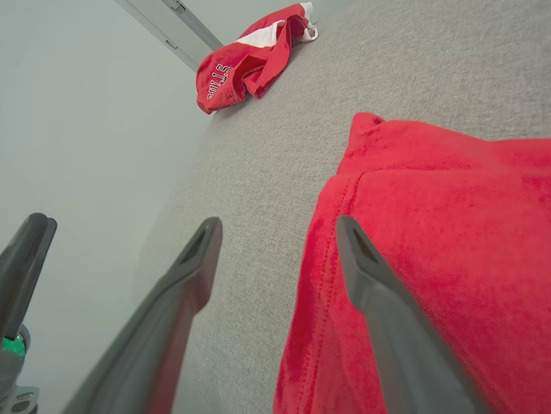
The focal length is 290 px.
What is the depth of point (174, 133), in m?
0.821
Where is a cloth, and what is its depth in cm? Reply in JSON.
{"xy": [245, 65], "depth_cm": 38.4}
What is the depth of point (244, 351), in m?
0.195
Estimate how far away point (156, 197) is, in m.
0.802
